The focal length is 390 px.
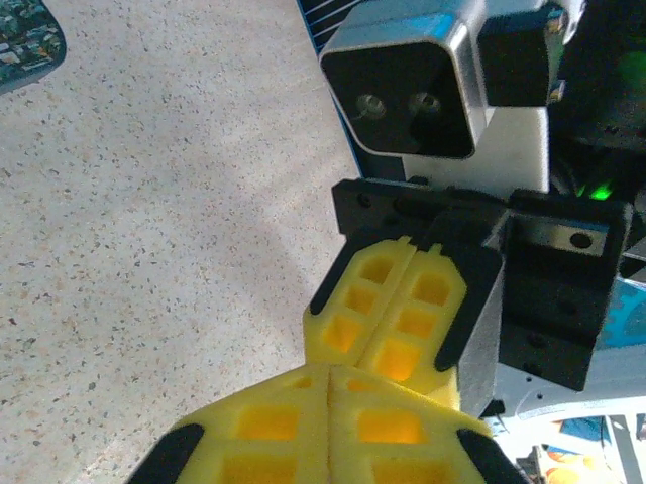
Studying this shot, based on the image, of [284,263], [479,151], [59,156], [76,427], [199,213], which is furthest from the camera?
[284,263]

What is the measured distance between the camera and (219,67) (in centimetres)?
36.1

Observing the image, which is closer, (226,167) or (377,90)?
(377,90)

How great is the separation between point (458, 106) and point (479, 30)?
0.72 inches

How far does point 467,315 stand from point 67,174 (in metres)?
0.209

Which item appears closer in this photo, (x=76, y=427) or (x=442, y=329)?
(x=442, y=329)

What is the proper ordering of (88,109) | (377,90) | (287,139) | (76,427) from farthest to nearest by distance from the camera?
(287,139)
(88,109)
(76,427)
(377,90)

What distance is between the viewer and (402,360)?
0.107m

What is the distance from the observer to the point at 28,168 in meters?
0.190

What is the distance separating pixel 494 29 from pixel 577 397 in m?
0.393

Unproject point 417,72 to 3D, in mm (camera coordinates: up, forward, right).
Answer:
(43, 100, 24)

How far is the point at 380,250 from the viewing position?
0.129 meters

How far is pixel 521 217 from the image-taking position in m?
0.130

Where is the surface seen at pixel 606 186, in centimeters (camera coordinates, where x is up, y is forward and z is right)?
(2.7, 19.0, 13.8)

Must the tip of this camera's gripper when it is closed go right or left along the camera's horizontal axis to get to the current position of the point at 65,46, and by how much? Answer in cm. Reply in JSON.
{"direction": "left", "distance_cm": 9.3}

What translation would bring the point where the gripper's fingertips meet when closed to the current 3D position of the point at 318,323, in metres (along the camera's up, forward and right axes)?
(0.009, 0.028, -0.003)

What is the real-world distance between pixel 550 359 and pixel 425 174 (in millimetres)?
81

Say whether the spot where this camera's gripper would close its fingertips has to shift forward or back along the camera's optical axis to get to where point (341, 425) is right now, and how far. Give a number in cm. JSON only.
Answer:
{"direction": "back", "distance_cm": 3.0}

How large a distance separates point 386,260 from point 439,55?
61 millimetres

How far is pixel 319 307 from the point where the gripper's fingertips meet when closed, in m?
0.034

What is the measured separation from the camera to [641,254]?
0.191 m

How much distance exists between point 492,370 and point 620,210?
0.206ft

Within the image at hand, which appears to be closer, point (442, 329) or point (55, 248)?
point (442, 329)

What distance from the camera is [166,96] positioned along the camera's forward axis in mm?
289

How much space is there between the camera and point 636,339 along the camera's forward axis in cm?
59.1

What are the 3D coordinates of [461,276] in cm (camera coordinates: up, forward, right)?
(-1.0, 11.2, 4.0)

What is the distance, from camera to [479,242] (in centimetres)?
11.8
